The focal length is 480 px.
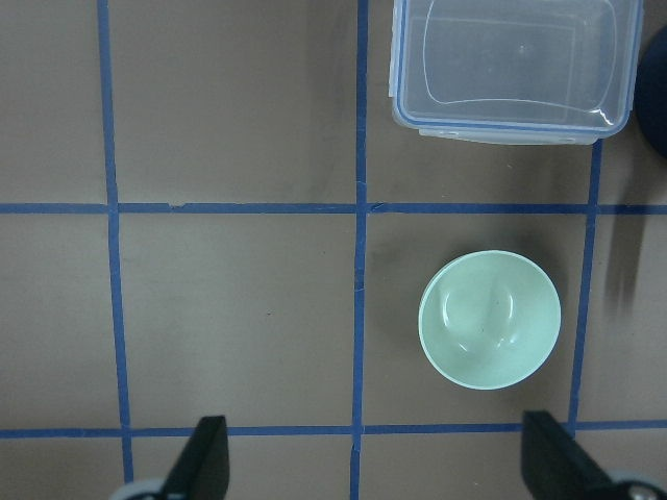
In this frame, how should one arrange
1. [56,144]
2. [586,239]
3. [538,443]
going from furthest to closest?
[586,239] > [56,144] > [538,443]

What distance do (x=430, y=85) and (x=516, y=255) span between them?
0.172 m

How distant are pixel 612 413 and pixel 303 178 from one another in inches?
16.71

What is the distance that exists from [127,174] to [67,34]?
138 mm

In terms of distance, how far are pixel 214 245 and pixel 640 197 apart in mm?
439

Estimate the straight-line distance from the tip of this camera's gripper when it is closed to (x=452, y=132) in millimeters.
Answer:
305

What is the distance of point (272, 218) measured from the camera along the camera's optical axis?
1.584 feet

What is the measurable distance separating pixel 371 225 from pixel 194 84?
8.62 inches

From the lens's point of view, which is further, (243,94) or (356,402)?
(356,402)

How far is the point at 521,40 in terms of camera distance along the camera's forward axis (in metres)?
0.395

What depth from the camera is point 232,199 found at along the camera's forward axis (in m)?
0.479

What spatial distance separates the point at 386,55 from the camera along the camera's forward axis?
0.464 m

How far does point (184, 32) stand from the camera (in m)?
0.453

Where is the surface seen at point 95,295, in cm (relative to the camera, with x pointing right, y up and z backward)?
(-24.7, -4.9, -48.7)

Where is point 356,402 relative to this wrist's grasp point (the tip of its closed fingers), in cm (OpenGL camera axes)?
(0.7, -10.7, -35.7)

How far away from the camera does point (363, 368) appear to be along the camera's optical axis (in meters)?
0.511

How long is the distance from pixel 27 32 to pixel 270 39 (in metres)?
0.226

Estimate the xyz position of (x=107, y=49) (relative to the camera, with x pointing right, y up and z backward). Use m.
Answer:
(-0.218, 0.186, -0.452)

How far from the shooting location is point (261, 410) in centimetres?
51.4

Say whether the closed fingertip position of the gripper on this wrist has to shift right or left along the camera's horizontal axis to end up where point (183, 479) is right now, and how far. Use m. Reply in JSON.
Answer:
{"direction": "left", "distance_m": 0.047}

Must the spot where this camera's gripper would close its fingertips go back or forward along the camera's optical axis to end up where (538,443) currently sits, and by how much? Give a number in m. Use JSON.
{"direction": "back", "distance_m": 0.026}

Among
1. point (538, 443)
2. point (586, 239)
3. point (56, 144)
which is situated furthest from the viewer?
point (586, 239)

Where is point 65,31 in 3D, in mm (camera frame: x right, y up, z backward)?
(-257, 201, -448)

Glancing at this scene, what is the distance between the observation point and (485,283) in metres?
0.495

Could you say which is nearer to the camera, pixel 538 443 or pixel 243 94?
pixel 538 443

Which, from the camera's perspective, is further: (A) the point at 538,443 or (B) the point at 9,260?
(B) the point at 9,260

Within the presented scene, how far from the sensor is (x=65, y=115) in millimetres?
459
